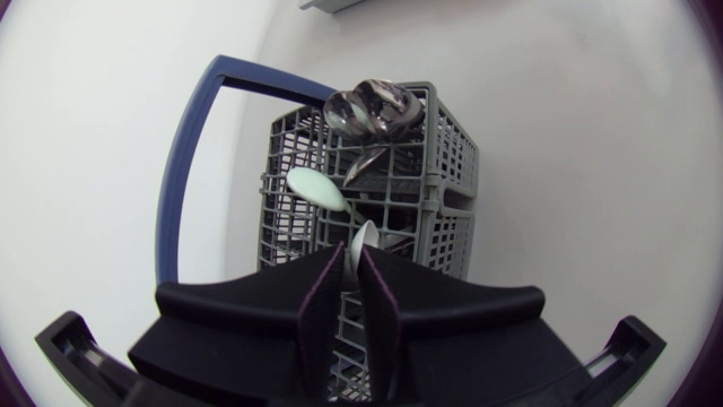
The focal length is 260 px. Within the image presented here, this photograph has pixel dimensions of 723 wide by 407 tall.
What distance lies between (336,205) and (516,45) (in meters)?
0.238

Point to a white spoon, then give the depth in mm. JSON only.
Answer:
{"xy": [314, 185], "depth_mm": 113}

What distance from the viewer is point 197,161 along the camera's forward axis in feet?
1.596

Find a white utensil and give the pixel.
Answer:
(366, 236)

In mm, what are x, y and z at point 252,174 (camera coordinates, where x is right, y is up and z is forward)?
(-192, 19, 474)

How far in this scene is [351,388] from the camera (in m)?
0.127

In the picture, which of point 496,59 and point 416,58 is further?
point 416,58

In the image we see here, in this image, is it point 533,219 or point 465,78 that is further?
point 465,78

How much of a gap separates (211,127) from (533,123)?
1.903 feet

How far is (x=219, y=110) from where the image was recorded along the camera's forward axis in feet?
1.694

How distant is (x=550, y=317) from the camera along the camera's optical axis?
14.5 centimetres

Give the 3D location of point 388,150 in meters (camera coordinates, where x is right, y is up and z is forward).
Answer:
(0.019, 0.017, 0.128)

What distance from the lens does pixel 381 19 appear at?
1.017 feet

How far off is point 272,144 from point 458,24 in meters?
0.242

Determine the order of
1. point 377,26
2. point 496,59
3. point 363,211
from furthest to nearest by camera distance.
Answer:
point 377,26
point 496,59
point 363,211

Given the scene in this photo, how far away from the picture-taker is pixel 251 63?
0.113 metres

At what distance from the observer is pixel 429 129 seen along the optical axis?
121 millimetres

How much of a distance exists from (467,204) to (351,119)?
145 millimetres

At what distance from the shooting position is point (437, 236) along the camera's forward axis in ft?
0.458
